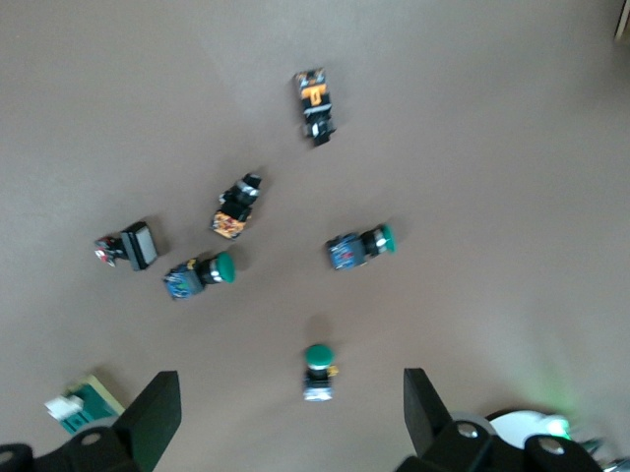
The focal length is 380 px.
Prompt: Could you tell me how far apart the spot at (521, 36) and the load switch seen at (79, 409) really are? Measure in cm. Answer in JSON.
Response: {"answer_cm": 68.8}

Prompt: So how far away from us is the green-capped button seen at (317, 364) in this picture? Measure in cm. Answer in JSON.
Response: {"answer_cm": 50.6}

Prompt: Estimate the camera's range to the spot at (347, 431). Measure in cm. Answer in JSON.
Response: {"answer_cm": 59.7}

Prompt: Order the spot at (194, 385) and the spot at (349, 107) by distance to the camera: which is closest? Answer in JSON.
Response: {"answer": "spot at (349, 107)"}

